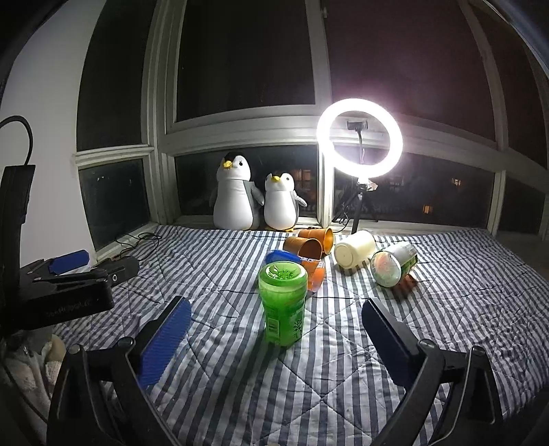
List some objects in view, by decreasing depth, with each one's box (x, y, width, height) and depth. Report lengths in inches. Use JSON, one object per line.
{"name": "penguin plush toy", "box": [264, 173, 43, 58], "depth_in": 29.7}
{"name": "penguin plush toy", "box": [210, 152, 54, 78], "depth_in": 29.3}
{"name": "orange cup", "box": [298, 228, 36, 27], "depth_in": 22.9}
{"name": "white ring light", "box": [316, 98, 87, 80], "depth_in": 21.3}
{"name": "orange cup", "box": [283, 236, 40, 24], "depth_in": 20.7}
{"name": "blue plastic lid", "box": [264, 250, 38, 15], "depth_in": 18.0}
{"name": "clear plastic container", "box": [263, 250, 63, 43], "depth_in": 16.0}
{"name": "clear plastic container", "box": [370, 242, 48, 45], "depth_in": 15.9}
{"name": "green plastic bottle", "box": [258, 261, 49, 85], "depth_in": 10.4}

